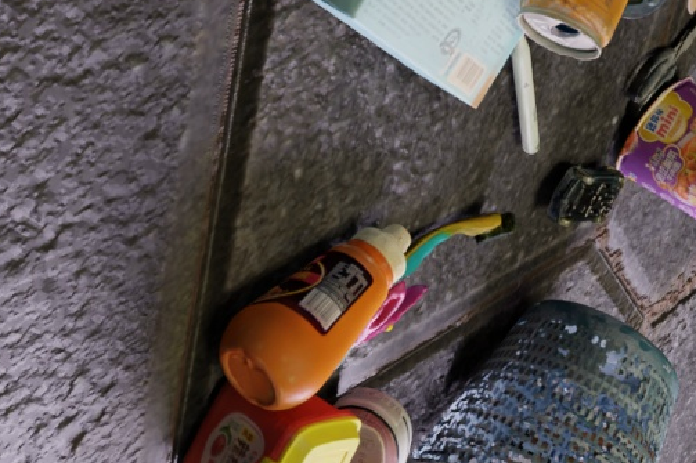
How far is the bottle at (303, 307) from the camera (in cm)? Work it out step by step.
Edges: (398, 224), (249, 403)
Real span: about 14.5 cm
Apparent span = sqrt((398 - 249)^2 + (403 - 224)^2) = 233 px
Focal length: about 1270 px
Distance from the camera = focal length * real span / apparent span = 1270 * 14.5 / 233 = 79.0 cm
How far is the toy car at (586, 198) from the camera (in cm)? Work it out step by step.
Edges: (551, 194), (619, 193)
Real span: about 5.7 cm
Apparent span = sqrt((619 - 551)^2 + (194 - 193)^2) = 68 px
Distance from the camera = focal length * real span / apparent span = 1270 * 5.7 / 68 = 106.5 cm
